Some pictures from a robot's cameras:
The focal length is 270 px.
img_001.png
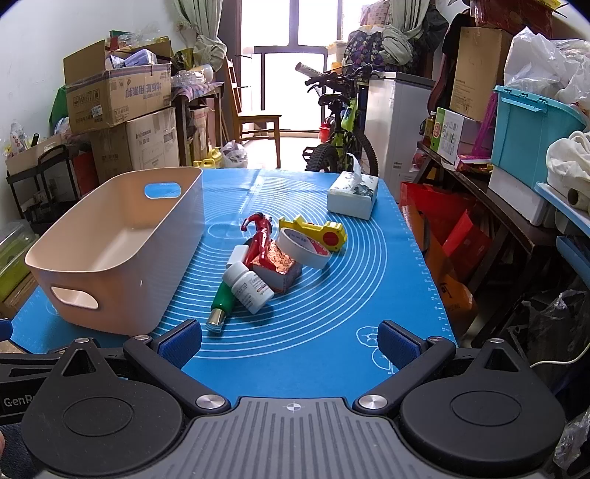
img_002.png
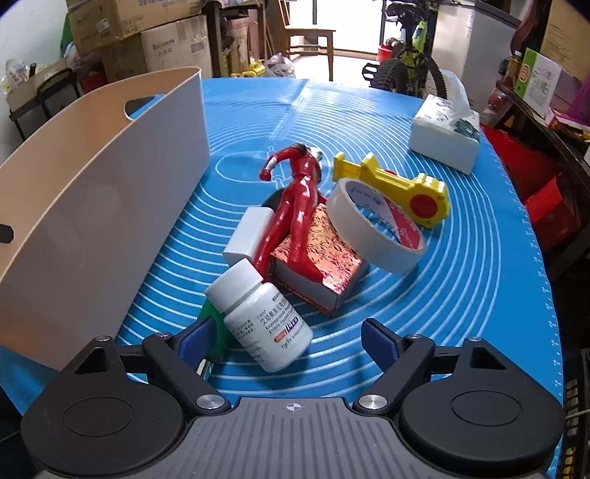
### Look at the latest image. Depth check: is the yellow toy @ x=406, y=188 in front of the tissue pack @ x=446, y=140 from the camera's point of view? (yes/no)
Yes

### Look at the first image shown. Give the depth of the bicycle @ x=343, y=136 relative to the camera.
Around 108.0 centimeters

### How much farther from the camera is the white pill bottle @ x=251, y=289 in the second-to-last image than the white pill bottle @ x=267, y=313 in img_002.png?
17.2 centimeters

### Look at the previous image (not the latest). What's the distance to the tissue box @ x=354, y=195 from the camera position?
Around 51.1 centimeters

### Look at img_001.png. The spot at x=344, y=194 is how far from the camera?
Around 51.7 centimeters

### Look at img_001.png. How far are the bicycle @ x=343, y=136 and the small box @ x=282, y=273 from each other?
Around 94.1 centimeters

